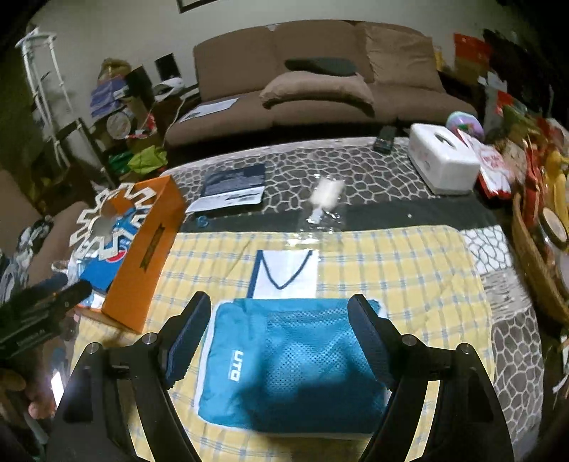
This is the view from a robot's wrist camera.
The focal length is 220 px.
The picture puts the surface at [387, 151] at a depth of 48 centimetres.
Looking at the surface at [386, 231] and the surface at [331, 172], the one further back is the surface at [331, 172].
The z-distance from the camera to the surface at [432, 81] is 92 centimetres.
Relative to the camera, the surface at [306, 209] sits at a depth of 40 centimetres.
